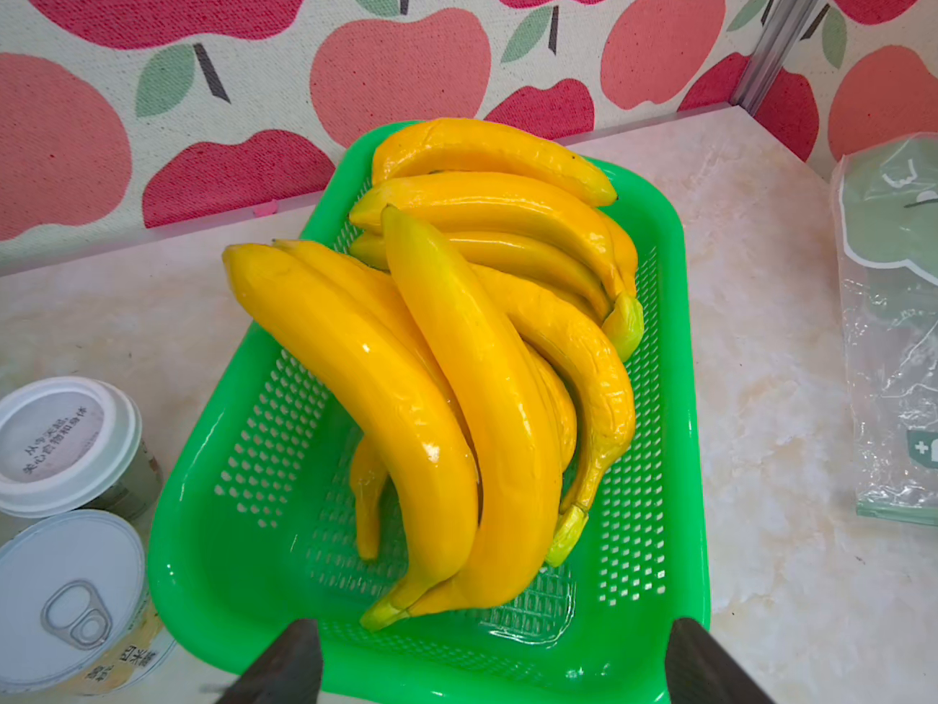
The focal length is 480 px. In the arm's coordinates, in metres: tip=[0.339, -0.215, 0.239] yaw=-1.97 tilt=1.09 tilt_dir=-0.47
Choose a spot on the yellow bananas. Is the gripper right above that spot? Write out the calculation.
Yellow bananas: at (414, 392)
Where the gripper would land: (458, 689)
Error right in the image: about -0.026 m
Error up in the image: about 0.091 m
Image right, in the arm's axes = (cos(yaw), sin(yaw)) = (cos(-1.97), sin(-1.97)) = (-0.389, -0.921)
Image up, in the arm's axes = (-sin(yaw), cos(yaw)) = (0.921, -0.389)
Move = error right * image right + error up * image up = -0.026 * (-0.389, -0.921) + 0.091 * (0.921, -0.389) = (0.094, -0.011) m
New position = tip + move = (0.339, -0.215) + (0.094, -0.011) = (0.433, -0.226) m
Distance to move = sqrt(0.094^2 + (-0.011)^2) = 0.095 m
Lined up (within 0.02 m)? 0.095 >= 0.02, so no
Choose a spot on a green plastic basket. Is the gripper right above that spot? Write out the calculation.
Green plastic basket: at (688, 467)
Where the gripper would land: (458, 689)
Error right in the image: about 0.124 m
Error up in the image: about 0.100 m
Image right, in the arm's axes = (cos(yaw), sin(yaw)) = (cos(-1.97), sin(-1.97)) = (-0.389, -0.921)
Image up, in the arm's axes = (-sin(yaw), cos(yaw)) = (0.921, -0.389)
Move = error right * image right + error up * image up = 0.124 * (-0.389, -0.921) + 0.100 * (0.921, -0.389) = (0.044, -0.153) m
New position = tip + move = (0.339, -0.215) + (0.044, -0.153) = (0.383, -0.368) m
Distance to move = sqrt(0.044^2 + (-0.153)^2) = 0.159 m
Lined up (within 0.02 m)? 0.159 >= 0.02, so no
